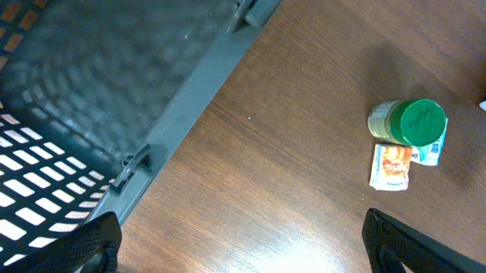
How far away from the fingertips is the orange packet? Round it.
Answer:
Roughly 39 centimetres.
